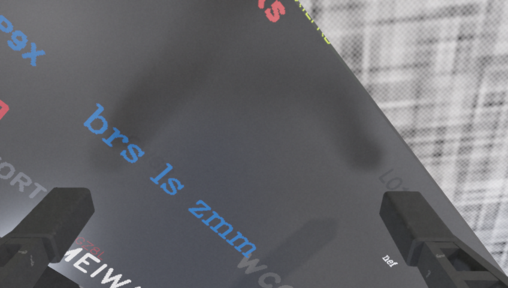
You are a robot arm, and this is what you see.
Prompt: whats the distance gripper tips -> the box seen at (203, 146)
A. 34 millimeters B. 18 millimeters
Response: B. 18 millimeters

Prompt: What's nearer the fingertips, the surface at (490, 78) or the surface at (439, 201)?
A. the surface at (439, 201) B. the surface at (490, 78)
Response: A. the surface at (439, 201)

Prompt: Where does the surface at (14, 104) sit, left or right, with respect to the gripper?
A. left B. right
Response: A. left

Prompt: What's the range from the camera to the surface at (14, 104)?
A. 83 millimeters B. 47 millimeters
Response: A. 83 millimeters

